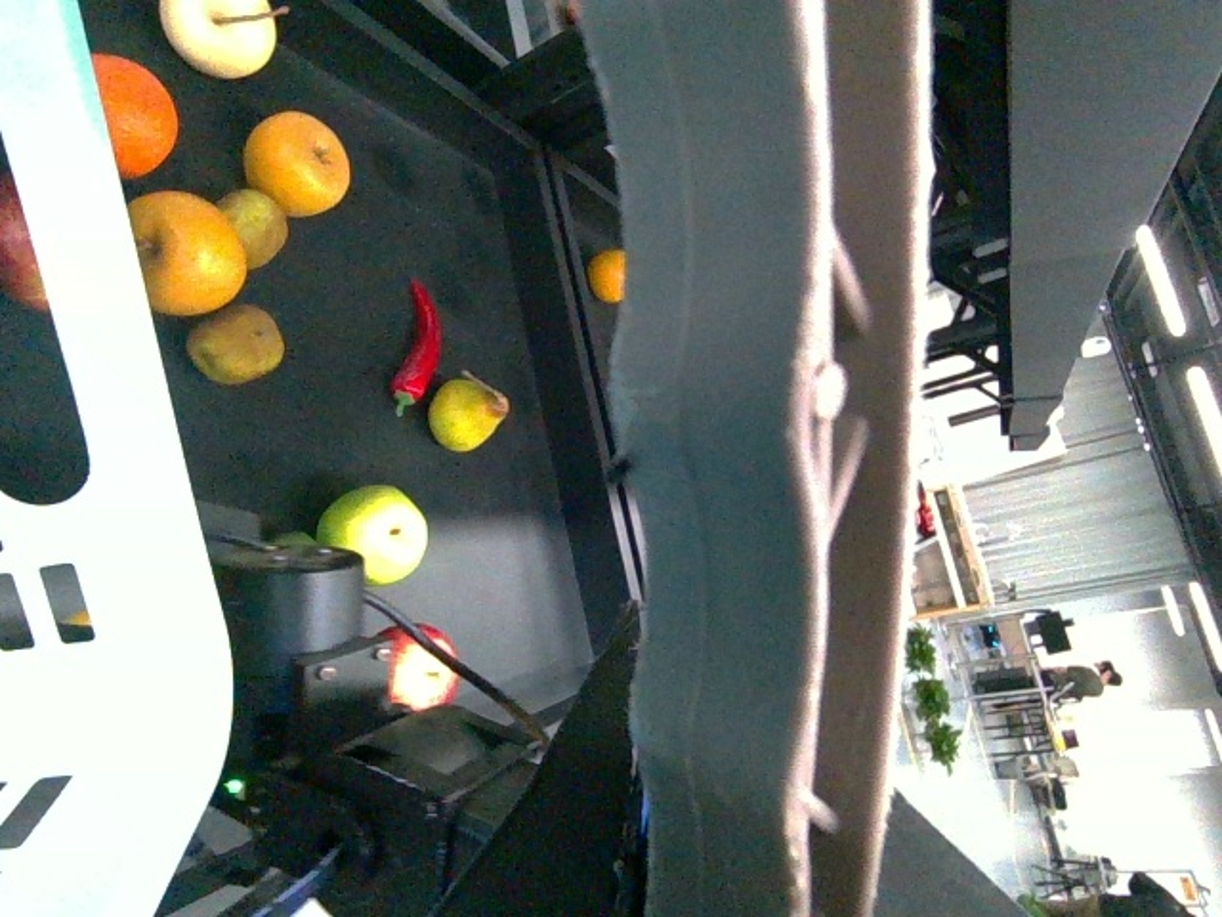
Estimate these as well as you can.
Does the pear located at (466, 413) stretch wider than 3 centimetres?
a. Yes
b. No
a
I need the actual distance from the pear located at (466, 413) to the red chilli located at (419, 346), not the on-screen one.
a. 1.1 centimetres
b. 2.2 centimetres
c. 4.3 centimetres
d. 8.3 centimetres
d
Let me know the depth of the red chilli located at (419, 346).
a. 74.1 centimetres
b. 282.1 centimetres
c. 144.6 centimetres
a
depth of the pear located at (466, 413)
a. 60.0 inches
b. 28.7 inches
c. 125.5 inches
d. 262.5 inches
b
